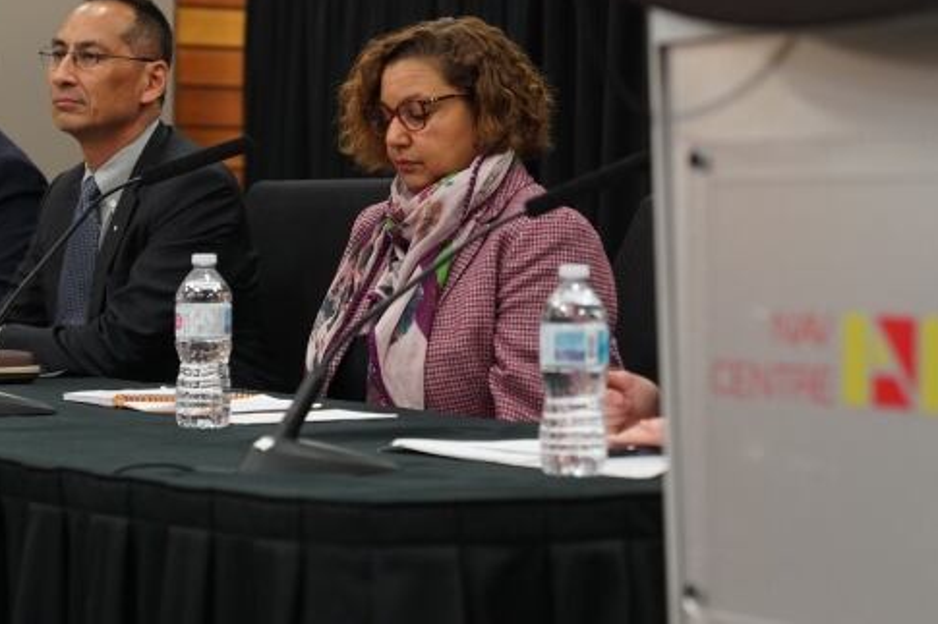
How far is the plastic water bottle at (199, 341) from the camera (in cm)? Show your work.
Opposite edges: (203, 252), (203, 429)
True size ≈ 22.7 cm
Apparent size = 429 - 252 = 177 px
Focal length ≈ 1880 px
Distance = focal length × true size / apparent size = 1880 × 22.7 / 177 = 241.1 cm
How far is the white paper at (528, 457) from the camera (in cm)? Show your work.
Opposite edges: (395, 438), (666, 468)
True size ≈ 27.1 cm
Apparent size = √((666 - 395)² + (468 - 438)²) = 273 px
Distance = focal length × true size / apparent size = 1880 × 27.1 / 273 = 186.6 cm
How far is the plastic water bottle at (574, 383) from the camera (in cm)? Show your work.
Opposite edges: (574, 263), (574, 476)
True size ≈ 20.3 cm
Apparent size = 476 - 263 = 213 px
Distance = focal length × true size / apparent size = 1880 × 20.3 / 213 = 179.2 cm
